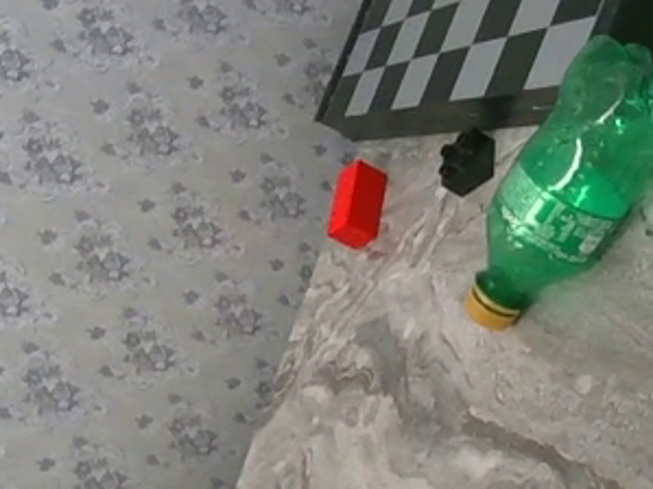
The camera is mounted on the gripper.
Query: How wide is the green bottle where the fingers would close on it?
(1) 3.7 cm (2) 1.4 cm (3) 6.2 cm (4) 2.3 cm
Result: 3
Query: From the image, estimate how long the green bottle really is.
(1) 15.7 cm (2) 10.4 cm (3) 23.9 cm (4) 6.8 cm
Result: 1
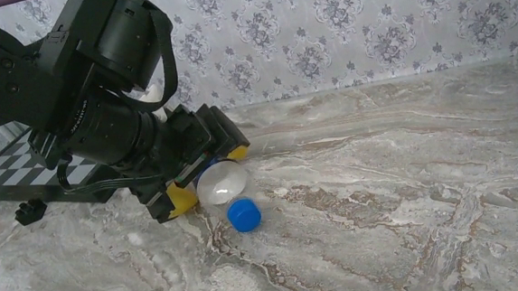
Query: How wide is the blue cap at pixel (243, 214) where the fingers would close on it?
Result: 3.0 cm
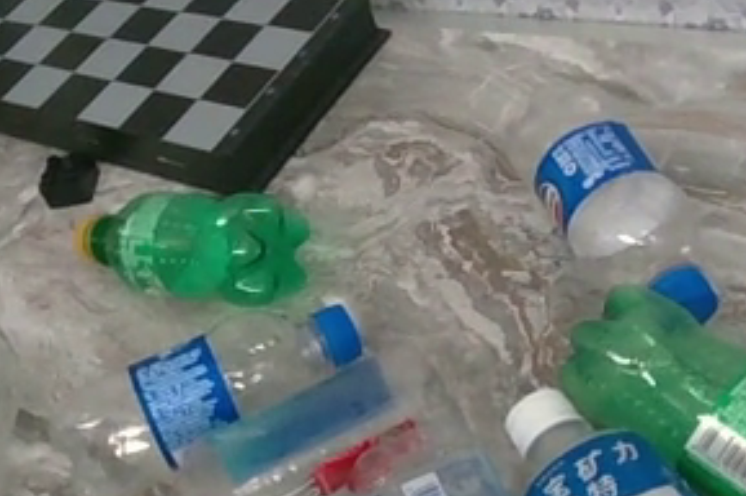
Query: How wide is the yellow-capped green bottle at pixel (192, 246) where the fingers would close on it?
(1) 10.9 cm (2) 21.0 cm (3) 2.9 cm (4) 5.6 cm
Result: 4
